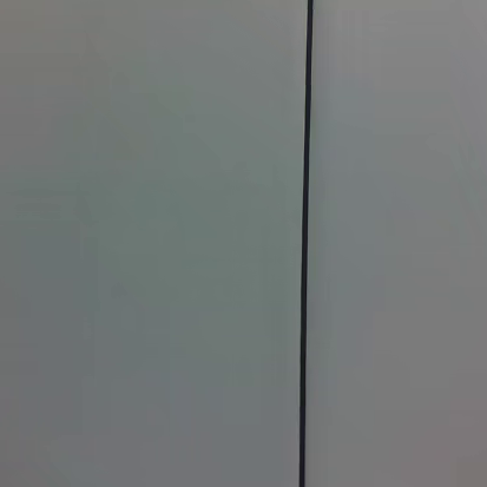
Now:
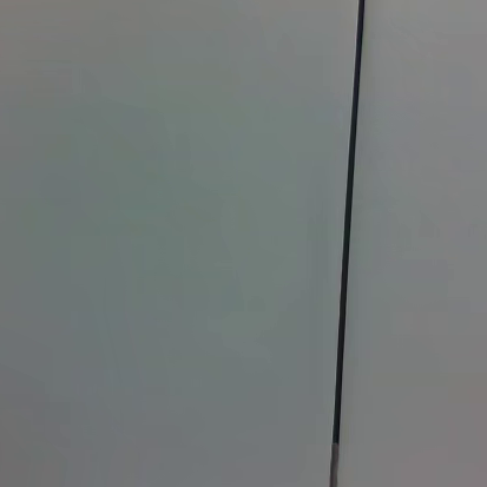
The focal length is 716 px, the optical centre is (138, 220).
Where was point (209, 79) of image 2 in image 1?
[165, 153]
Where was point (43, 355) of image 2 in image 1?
[4, 433]
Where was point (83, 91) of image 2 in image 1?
[43, 165]
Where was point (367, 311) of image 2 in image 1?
[325, 380]
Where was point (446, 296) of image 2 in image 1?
[400, 364]
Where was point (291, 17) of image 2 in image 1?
[242, 93]
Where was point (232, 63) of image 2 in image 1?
[187, 137]
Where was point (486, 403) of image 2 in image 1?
[444, 471]
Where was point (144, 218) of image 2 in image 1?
[104, 290]
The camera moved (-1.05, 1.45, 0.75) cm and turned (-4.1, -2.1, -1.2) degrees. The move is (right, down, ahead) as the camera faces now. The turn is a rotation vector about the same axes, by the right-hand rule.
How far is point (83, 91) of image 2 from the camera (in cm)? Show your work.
Same point in image 1: (43, 165)
Lens distortion: small
Without the rotation = (43, 165) rotated by (4.1, 2.1, 1.2) degrees = (71, 112)
Shift in y = 112 - 91 = 21 px
Pixels from centre = 112 - 220 = -108 px
Depth = (focal length · move down - pixels from centre · move ahead) / shift = (716 · 1.45 - (-108) · 0.75) / 21 = (1038.2 - (-81)) / 21 = 1119.2 / 21 = 53.3 cm
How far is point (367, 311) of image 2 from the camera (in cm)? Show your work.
Same point in image 1: (325, 380)
Lens distortion: small
Without the rotation = (325, 380) rotated by (4.1, 2.1, 1.2) degrees = (348, 332)
Shift in y = 332 - 311 = 21 px
Pixels from centre = 332 - 220 = 112 px
Depth = (focal length · move down - pixels from centre · move ahead) / shift = (716 · 1.45 - 112 · 0.75) / 21 = (1038.2 - 84) / 21 = 954.2 / 21 = 45.4 cm
